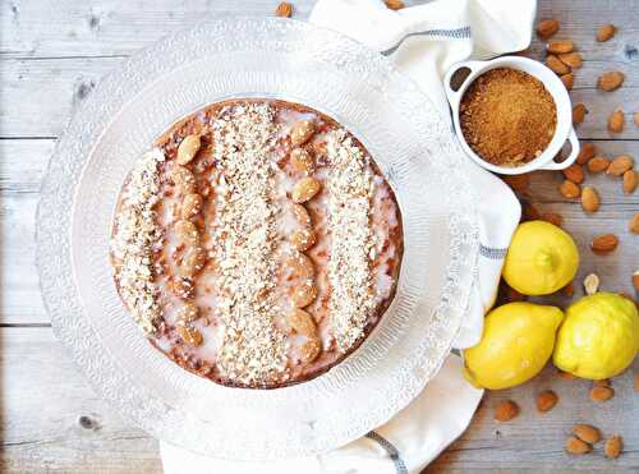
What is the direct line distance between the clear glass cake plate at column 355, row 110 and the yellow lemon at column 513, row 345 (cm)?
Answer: Around 22.0 cm.
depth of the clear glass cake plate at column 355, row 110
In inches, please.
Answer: About 36.2 in.
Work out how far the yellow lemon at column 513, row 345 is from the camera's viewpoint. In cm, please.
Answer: I'd estimate 89.4 cm.
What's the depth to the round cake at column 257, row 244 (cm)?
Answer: Approximately 83.6 cm.
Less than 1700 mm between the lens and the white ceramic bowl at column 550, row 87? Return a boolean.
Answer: True
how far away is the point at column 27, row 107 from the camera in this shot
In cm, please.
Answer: Roughly 95.9 cm.
